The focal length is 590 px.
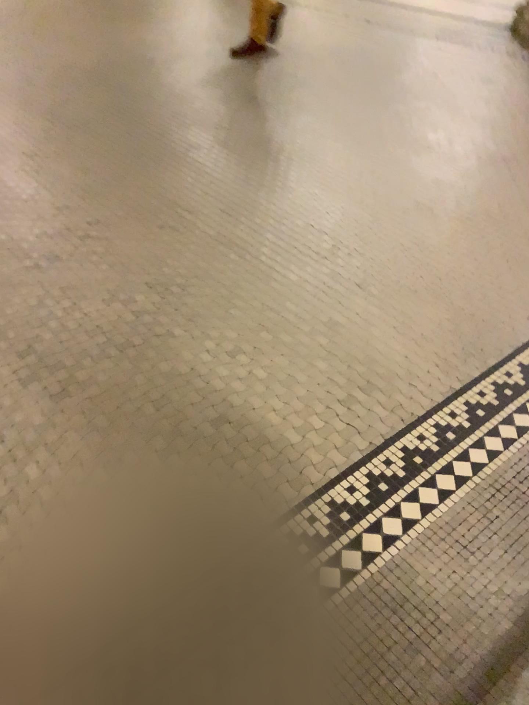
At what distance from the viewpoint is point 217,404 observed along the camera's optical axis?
1573mm

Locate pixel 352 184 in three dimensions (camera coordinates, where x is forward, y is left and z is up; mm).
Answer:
(2652, -404, 727)

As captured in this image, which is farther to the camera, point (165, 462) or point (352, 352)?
point (352, 352)

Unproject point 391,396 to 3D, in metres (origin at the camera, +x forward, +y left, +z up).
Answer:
(1.60, -0.35, -0.14)

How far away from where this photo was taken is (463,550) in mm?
1240

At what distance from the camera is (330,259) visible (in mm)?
2152

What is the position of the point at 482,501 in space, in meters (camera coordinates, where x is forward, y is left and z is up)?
(1.33, -0.50, -0.35)

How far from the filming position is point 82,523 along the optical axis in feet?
4.27

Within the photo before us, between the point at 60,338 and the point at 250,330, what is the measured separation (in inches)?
23.1

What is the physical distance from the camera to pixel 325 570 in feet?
3.98

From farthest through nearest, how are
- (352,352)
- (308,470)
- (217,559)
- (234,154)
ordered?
(234,154) > (352,352) > (308,470) > (217,559)

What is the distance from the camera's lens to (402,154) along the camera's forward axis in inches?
115

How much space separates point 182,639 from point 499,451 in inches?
33.7

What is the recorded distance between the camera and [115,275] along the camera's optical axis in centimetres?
207

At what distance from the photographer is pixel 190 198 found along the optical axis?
256 centimetres

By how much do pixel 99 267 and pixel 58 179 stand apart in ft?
2.78

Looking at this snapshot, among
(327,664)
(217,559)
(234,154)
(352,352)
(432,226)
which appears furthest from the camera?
(234,154)

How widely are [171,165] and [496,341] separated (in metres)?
1.79

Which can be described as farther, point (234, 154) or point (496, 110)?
point (496, 110)

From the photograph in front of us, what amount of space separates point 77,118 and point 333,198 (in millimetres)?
1704

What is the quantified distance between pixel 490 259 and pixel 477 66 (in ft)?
7.95

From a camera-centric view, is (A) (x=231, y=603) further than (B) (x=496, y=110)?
No

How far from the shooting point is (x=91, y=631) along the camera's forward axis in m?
1.12
